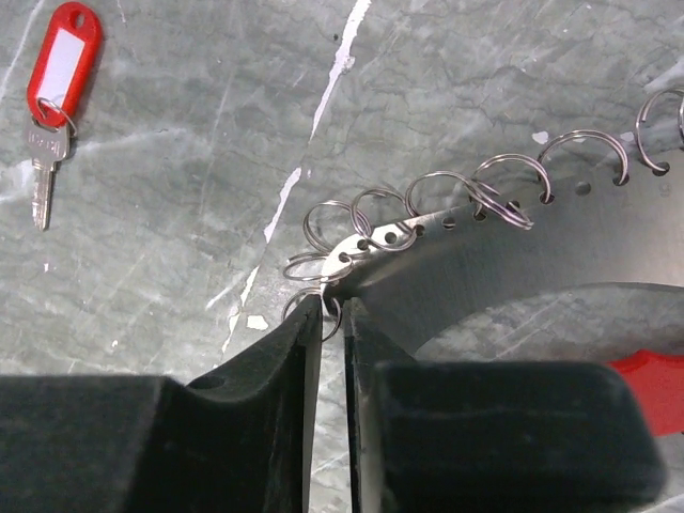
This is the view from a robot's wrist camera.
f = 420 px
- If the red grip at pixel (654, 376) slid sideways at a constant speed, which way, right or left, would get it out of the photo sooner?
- Right.
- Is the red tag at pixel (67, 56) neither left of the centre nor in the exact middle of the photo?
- No.
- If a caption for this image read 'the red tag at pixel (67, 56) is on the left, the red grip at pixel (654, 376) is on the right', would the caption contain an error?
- No.
